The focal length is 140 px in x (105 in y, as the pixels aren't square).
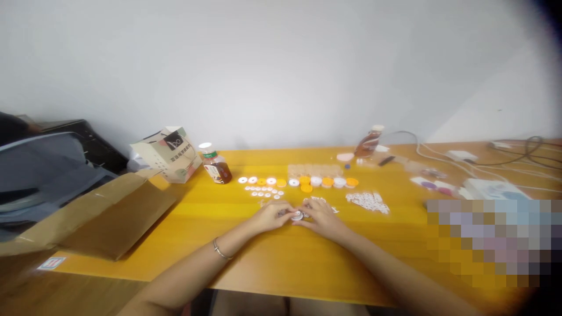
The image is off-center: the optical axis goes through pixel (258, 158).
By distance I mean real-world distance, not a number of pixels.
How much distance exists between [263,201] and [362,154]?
0.482m

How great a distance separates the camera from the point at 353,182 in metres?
0.432

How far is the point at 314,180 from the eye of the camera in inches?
17.92

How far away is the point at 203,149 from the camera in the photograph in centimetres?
40.8

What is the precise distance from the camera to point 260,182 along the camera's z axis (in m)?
0.485

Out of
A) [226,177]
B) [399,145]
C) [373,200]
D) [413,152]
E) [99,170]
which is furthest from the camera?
[99,170]

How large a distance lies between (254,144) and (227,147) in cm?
26.7

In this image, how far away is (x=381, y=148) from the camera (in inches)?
24.06

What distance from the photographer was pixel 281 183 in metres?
0.472

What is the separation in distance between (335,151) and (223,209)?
54.8 centimetres

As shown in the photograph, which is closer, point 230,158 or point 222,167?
point 222,167

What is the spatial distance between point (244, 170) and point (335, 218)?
1.189 feet

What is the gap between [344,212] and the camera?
1.183 feet

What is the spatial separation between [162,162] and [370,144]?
0.744 meters

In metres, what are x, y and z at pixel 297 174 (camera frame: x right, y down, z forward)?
(0.141, 0.078, 0.499)

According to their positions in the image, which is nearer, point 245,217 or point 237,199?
point 245,217

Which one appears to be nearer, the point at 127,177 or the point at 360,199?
the point at 127,177

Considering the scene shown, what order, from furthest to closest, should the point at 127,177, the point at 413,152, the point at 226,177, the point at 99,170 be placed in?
the point at 99,170 > the point at 413,152 > the point at 226,177 > the point at 127,177

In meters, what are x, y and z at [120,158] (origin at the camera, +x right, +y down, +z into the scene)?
(-1.561, -0.005, 1.567)

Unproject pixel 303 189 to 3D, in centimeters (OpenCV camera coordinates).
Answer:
(14.5, 13.0, 43.9)

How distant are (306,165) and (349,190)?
0.165 m

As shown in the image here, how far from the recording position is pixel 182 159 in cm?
50.4

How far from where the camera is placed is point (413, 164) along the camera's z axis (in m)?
0.502
